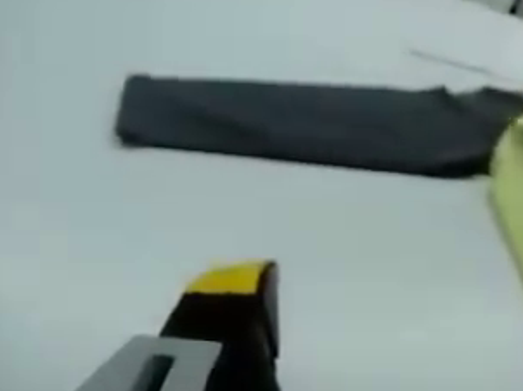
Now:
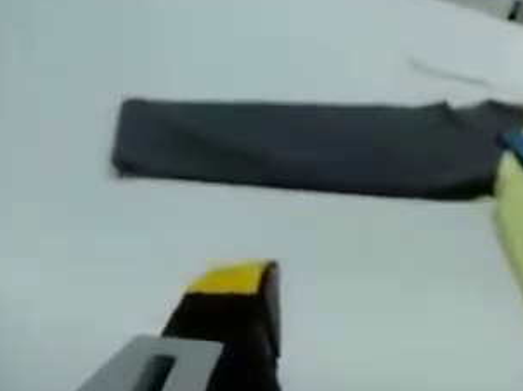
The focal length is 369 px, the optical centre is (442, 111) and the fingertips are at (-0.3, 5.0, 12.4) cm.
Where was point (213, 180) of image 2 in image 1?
[216, 152]
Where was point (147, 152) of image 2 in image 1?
[151, 123]
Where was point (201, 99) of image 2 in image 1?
[204, 77]
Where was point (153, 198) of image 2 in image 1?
[156, 171]
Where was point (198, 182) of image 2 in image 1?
[201, 153]
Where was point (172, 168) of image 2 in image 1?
[175, 139]
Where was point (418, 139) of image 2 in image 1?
[416, 120]
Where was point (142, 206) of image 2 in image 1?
[145, 183]
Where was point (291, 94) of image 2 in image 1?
[293, 75]
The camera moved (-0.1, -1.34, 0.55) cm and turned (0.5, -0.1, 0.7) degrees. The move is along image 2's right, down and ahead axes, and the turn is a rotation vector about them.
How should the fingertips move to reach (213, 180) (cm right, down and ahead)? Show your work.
Match in image 1: (216, 152)
Lens distortion: too large to triangulate
Estimated depth: about 19.8 cm
Right of the camera: about -14.5 cm
Down from the camera: about 4.4 cm
Offset = (right, down, depth) - fingertips = (-14.5, 4.4, 19.8) - (-0.3, 5.0, 12.4) = (-14.2, -0.6, 7.4) cm
Would the fingertips close on that exact spot? no
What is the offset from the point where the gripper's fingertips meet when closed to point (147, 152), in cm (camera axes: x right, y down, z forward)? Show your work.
Match in image 1: (151, 123)
Lens distortion: too large to triangulate
Estimated depth: about 18.6 cm
Right of the camera: about -19.7 cm
Down from the camera: about 2.7 cm
Offset = (right, down, depth) - fingertips = (-19.7, 2.7, 18.6) - (-0.3, 5.0, 12.4) = (-19.4, -2.3, 6.2) cm
Would the fingertips close on that exact spot? no
